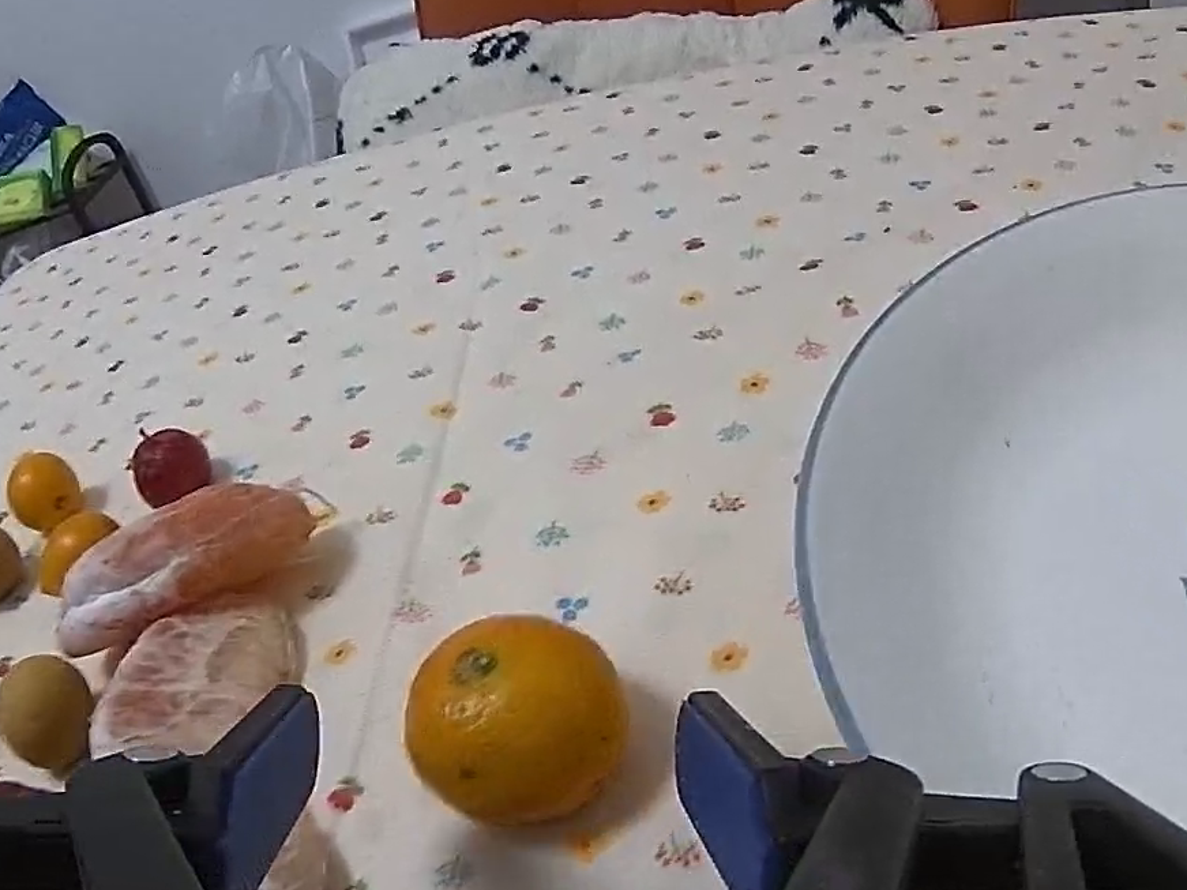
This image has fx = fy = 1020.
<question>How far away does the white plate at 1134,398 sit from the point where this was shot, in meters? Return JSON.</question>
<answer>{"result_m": 0.195}</answer>
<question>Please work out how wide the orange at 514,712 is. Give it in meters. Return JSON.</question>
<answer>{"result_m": 0.039}</answer>
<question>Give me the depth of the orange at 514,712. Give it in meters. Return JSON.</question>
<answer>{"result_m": 0.168}</answer>
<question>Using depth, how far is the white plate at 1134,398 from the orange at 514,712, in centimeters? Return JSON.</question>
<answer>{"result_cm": 15.3}</answer>
